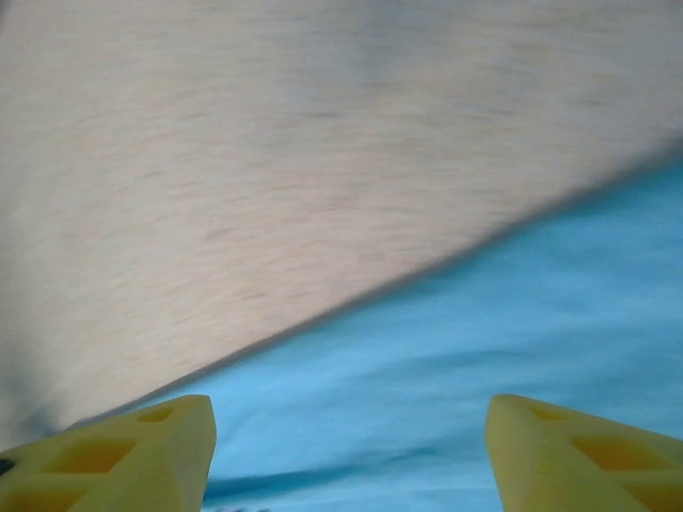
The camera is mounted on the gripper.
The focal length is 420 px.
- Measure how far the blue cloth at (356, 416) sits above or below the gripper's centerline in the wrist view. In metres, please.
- 0.098 meters down.
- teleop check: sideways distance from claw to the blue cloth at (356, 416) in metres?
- 0.005 meters to the right.
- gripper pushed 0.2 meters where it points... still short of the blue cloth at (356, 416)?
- Nope.
